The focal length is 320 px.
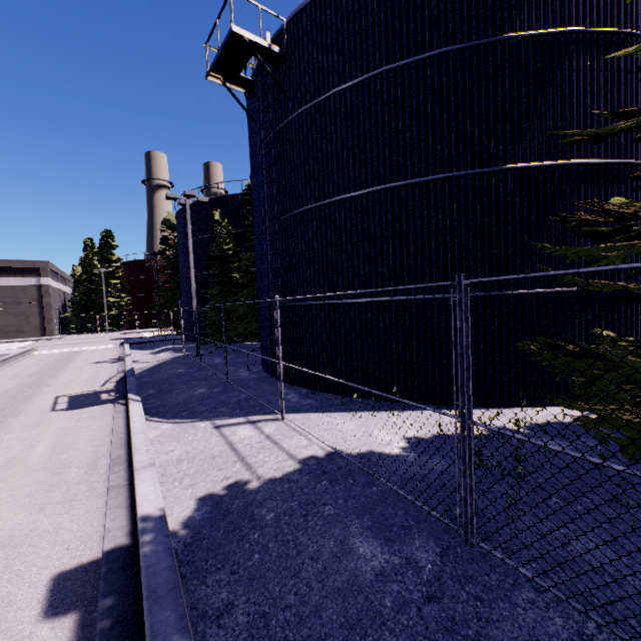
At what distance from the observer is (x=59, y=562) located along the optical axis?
396cm

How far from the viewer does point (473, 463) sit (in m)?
3.63

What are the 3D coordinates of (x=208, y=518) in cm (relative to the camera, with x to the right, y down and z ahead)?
(-173, 307, 497)

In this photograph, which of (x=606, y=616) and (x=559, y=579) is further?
(x=559, y=579)

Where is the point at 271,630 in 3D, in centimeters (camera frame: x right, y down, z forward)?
(-48, 307, 318)

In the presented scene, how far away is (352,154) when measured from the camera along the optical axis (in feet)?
30.6

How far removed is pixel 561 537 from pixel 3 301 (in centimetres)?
6132

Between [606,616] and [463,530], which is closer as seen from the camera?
[606,616]

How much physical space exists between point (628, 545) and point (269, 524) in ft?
14.2

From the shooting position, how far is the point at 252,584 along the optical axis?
12.2 ft

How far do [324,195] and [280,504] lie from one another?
27.7 feet

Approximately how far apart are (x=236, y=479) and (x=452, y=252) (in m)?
7.26

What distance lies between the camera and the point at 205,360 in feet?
61.1

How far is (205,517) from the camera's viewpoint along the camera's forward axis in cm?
500

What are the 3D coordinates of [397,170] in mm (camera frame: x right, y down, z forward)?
(2086, -4077, 8727)

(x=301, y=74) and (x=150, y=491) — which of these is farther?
(x=301, y=74)

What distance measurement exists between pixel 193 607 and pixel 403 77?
1139 cm

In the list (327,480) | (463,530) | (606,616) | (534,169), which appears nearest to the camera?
(606,616)

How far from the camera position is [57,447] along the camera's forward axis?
7477 mm

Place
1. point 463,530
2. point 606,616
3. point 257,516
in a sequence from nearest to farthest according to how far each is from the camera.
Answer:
point 606,616 < point 463,530 < point 257,516

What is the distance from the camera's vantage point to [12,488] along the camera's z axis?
5.76 meters

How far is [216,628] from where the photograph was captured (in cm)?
325

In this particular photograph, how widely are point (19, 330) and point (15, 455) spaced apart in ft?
169
